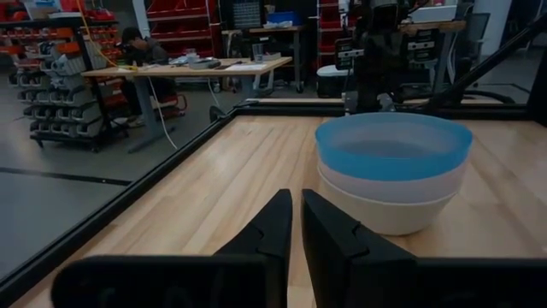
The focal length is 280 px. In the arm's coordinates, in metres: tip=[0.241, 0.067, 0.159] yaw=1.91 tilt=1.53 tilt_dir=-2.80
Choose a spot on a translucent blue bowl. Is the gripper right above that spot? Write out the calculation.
Translucent blue bowl: pixel (380, 145)
Where the gripper would land: below the picture
Gap right in the picture ≈ 0.134 m
Gap up in the picture ≈ 0.281 m
Picture right, in the arm's axes = (cos(yaw), sin(yaw)) = (cos(1.91), sin(1.91)) = (-0.333, 0.943)
Picture up, in the arm's axes = (-sin(yaw), cos(yaw)) = (-0.943, -0.333)
Move = gap right × picture right + gap up × picture up = 0.134 × (-0.333, 0.943) + 0.281 × (-0.943, -0.333) = (-0.310, 0.033) m
New position = tip + move = (0.241, 0.067) + (-0.310, 0.033) = (-0.069, 0.100) m
Length of the move = √((-0.310)² + 0.033²) = 0.312 m
Lined up (within 0.02 m)? 0.312 ≥ 0.02, so no
